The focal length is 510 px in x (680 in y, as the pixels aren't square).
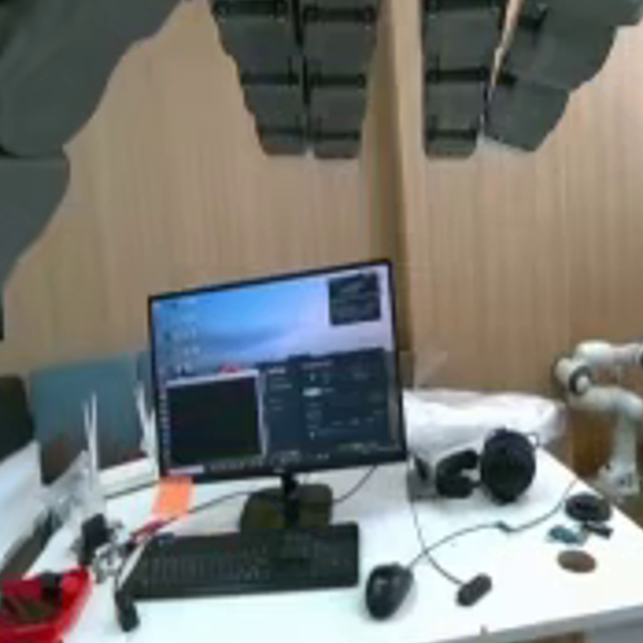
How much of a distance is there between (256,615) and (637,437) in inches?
95.38

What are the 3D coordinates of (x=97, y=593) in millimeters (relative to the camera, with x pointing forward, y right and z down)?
(946, -426, 390)

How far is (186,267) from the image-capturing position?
2.693m

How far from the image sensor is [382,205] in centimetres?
273.5

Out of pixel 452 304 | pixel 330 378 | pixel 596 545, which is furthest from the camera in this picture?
pixel 452 304

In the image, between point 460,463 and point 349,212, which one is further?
point 349,212

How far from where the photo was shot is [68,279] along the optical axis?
2.661m

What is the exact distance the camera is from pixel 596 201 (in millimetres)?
2664

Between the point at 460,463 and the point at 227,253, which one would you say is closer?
the point at 460,463

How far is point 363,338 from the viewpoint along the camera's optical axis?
1077 mm

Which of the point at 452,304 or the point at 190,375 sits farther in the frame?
the point at 452,304

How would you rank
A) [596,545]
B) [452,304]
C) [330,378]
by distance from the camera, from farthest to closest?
[452,304]
[330,378]
[596,545]

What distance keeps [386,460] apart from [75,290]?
2189mm

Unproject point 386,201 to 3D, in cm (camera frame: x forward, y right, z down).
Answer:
(273.5, 34.5, -48.7)

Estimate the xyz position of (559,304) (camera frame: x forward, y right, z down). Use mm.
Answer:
(2662, 1236, -66)

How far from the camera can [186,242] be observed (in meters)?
2.685

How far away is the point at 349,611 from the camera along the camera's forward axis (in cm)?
81.8

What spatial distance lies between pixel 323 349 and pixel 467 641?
0.507 metres

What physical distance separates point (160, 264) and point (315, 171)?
35.81 inches

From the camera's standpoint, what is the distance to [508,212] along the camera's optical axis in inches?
101.92

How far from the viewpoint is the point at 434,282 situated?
100.75 inches

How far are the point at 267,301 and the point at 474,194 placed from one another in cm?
176.5

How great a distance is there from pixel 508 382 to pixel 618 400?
53.6 cm
